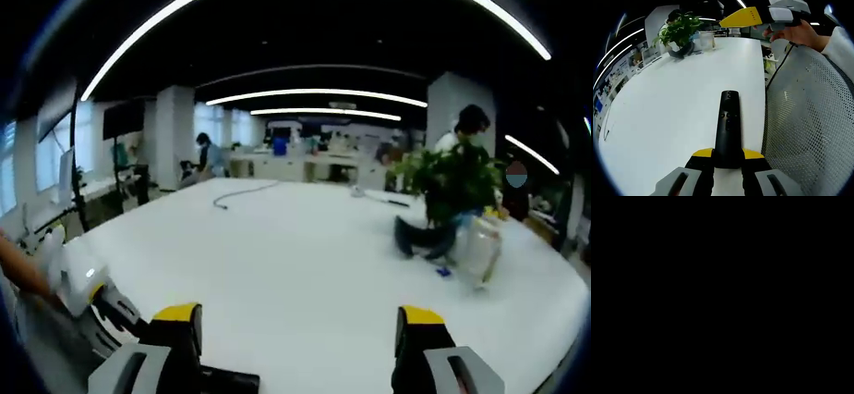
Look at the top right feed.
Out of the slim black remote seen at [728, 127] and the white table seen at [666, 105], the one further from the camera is the white table.
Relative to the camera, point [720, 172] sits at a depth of 9.3 centimetres.
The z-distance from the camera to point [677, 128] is 14.8 centimetres.
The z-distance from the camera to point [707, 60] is 37.4 centimetres.
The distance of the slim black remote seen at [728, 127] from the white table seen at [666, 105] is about 17.3 centimetres.
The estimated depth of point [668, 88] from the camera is 24.7 centimetres.
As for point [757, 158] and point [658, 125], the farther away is point [658, 125].
